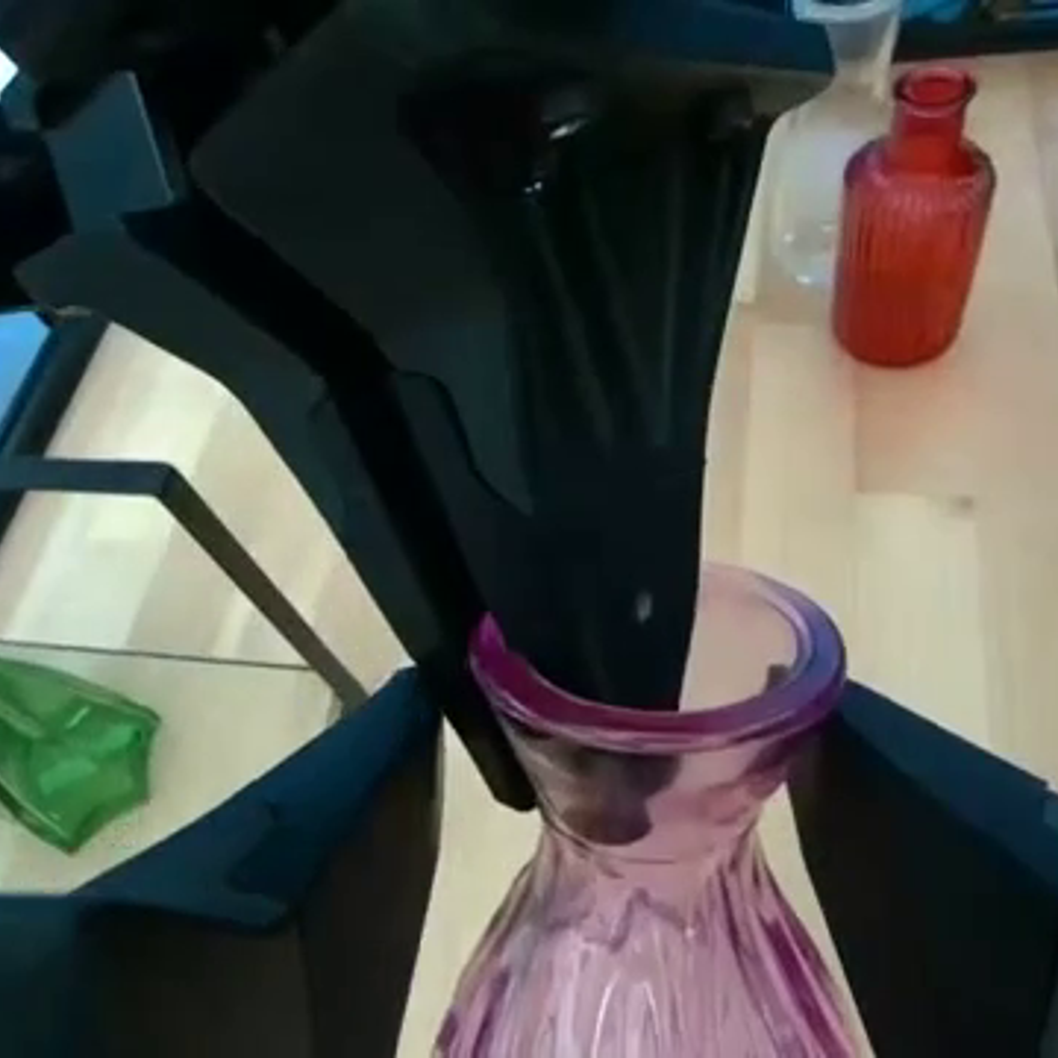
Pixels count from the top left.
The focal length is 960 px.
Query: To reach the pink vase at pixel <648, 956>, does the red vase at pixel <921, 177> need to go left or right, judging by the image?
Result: left
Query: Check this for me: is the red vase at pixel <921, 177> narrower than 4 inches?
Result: yes
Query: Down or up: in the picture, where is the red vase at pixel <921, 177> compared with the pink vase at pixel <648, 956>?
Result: up
